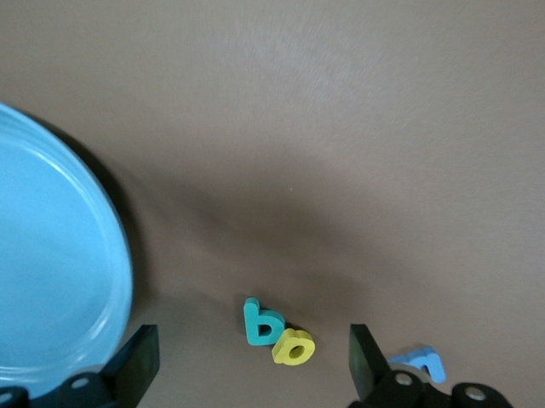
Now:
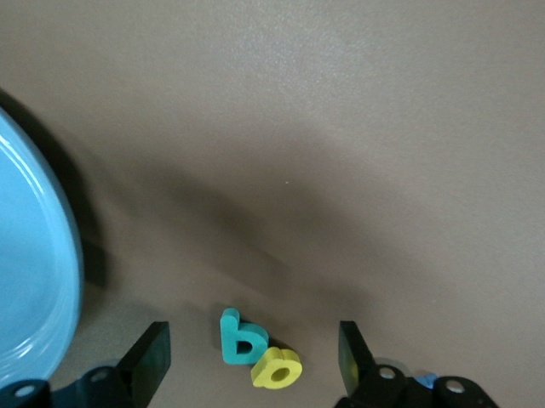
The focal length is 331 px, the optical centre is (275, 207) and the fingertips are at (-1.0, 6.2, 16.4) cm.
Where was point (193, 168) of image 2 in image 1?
[214, 183]
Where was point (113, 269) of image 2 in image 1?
[154, 269]
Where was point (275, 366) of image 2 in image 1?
[292, 344]
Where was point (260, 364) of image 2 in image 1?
[279, 343]
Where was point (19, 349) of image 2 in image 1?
[87, 335]
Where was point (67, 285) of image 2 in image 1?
[118, 283]
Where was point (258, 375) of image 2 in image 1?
[278, 352]
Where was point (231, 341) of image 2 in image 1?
[253, 325]
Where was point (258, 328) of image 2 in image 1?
[276, 313]
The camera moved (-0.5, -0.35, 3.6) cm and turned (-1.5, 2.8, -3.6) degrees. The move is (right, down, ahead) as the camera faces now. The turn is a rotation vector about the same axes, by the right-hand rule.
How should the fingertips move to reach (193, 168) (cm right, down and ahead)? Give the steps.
Same point in image 1: (214, 183)
Lens distortion: small
Without the rotation = (214, 183) rotated by (1.5, -2.8, 3.6) degrees = (199, 170)
Disparity in x = 199 - 193 = 6 px, too small to triangulate
Estimated depth ~ 16.0 cm
Right of the camera = (x - centre x) * depth / focal length = (193 - 275) * 16.0 / 331 = -4.0 cm
Down from the camera = (y - centre y) * depth / focal length = (168 - 207) * 16.0 / 331 = -1.9 cm
From the fingertips = (right, down, depth) - fingertips = (-4.0, -1.9, 16.0) - (-1.0, 6.2, 16.4) = (-3.0, -8.1, -0.4) cm
Would closing now pinch that exact spot? no
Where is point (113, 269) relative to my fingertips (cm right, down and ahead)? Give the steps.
Same point in image 1: (154, 269)
Lens distortion: small
Without the rotation = (154, 269) rotated by (1.5, -2.8, 3.6) degrees = (132, 253)
Disparity in x = 132 - 113 = 19 px
Pixels from centre = 132 - 275 = -143 px
Depth = (focal length * move right - pixels from centre * move ahead) / disparity = (331 * (-0.5) - (-143) * 3.6) / 19 = (-165.5 - (-514.8)) / 19 = 349.3 / 19 = 18.4 cm
Right of the camera = (x - centre x) * depth / focal length = (113 - 275) * 18.4 / 331 = -9.0 cm
Down from the camera = (y - centre y) * depth / focal length = (269 - 207) * 18.4 / 331 = 3.4 cm
From the fingertips = (right, down, depth) - fingertips = (-9.0, 3.4, 18.4) - (-1.0, 6.2, 16.4) = (-8.0, -2.8, 2.0) cm
Would closing now pinch that exact spot? no
